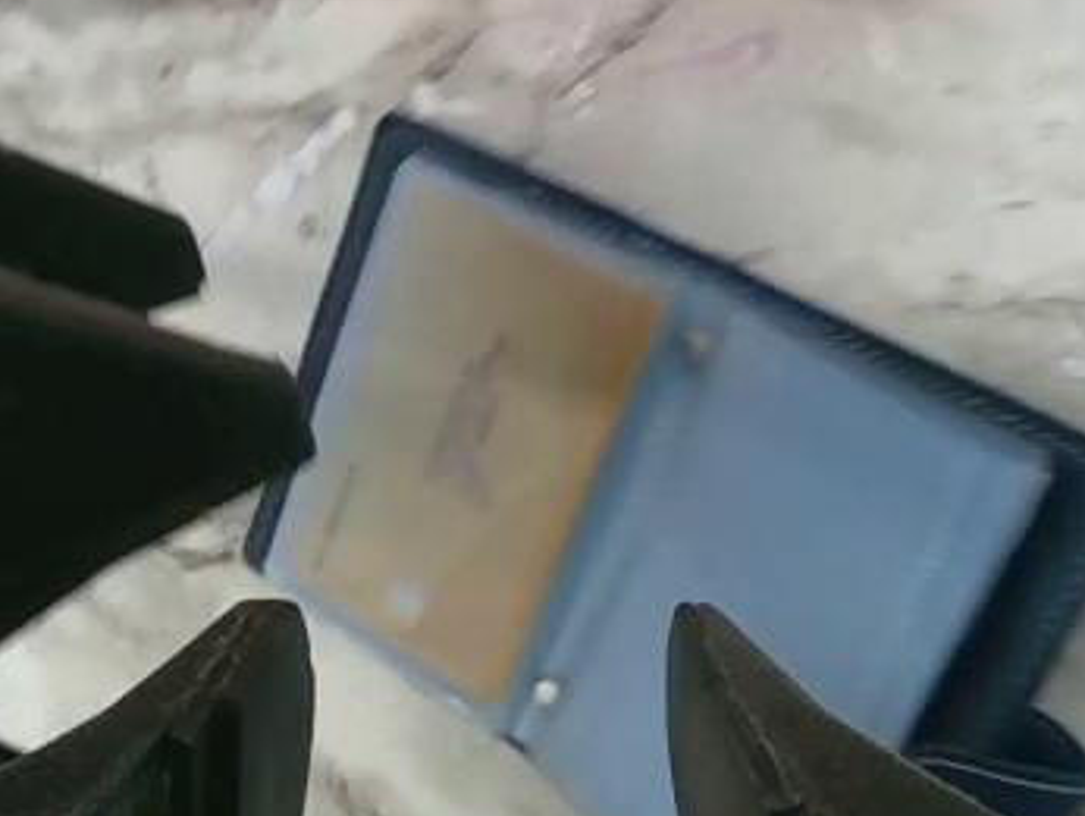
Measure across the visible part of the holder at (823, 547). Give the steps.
True size ≈ 10.1 cm
Edges: (574, 799), (808, 302)
Apparent size = √((808 - 574)² + (799 - 302)²) = 549 px
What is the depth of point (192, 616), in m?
0.32
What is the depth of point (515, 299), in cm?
25.1
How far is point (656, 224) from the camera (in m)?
0.25
